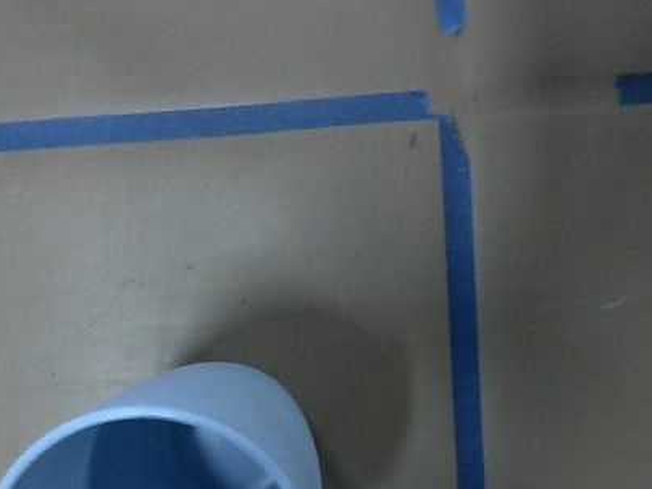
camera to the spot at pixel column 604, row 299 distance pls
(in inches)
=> Around 10.1 inches.
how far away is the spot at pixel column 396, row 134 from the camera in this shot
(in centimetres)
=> Around 25.8 centimetres.
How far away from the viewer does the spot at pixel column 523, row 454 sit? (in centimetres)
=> Around 26.3 centimetres.
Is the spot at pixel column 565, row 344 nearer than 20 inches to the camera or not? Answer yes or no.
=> Yes.
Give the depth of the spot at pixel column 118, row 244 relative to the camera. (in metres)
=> Around 0.266 metres.
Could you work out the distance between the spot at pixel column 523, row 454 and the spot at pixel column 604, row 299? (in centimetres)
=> Around 6.2 centimetres.
